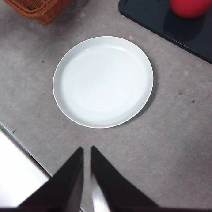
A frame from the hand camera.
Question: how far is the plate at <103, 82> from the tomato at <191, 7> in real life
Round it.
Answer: Roughly 20 centimetres

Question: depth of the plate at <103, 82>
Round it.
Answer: Roughly 38 centimetres

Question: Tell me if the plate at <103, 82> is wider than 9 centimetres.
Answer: Yes

